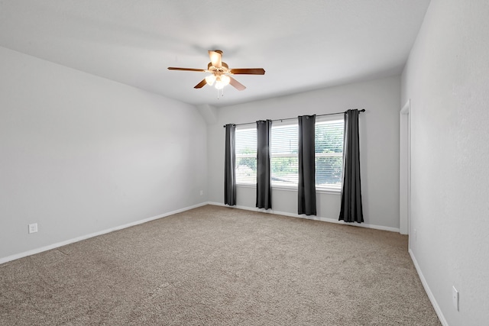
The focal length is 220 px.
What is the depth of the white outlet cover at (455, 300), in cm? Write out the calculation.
Edge pixels: (455, 287), (457, 310)
Physical span ≈ 14.7 cm
Apparent span = √((457 − 455)² + (310 − 287)²) = 23 px
Depth = focal length × physical span / apparent span = 220 × 14.7 / 23 = 140.6 cm
